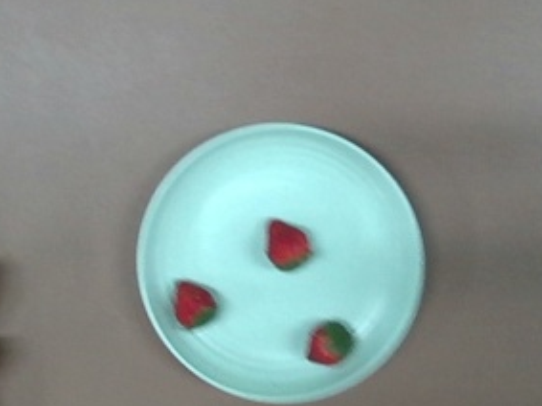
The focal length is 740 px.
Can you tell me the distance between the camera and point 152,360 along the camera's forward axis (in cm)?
55.7

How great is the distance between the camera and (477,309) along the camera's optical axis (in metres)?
0.546

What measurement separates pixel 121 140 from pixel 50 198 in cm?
6.8

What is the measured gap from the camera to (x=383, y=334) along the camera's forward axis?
530 mm

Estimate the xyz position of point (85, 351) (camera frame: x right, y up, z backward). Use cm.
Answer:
(-14.0, -11.2, -55.7)

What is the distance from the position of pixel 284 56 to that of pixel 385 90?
76 mm

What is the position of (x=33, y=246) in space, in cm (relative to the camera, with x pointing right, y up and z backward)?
(-17.6, -3.2, -54.7)

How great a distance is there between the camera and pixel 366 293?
1.767 ft

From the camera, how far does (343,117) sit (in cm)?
53.0

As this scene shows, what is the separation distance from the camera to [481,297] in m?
0.545

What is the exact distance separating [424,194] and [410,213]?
0.097 ft

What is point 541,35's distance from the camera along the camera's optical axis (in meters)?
0.519

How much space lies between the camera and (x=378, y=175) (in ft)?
1.685

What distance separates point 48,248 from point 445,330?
0.982 feet

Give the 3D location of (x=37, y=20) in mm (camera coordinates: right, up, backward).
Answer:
(-166, 130, -525)

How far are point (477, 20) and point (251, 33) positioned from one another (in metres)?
0.158

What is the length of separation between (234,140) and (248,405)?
201 mm

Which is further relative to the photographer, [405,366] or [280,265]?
[405,366]

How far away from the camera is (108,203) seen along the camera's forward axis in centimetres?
54.2
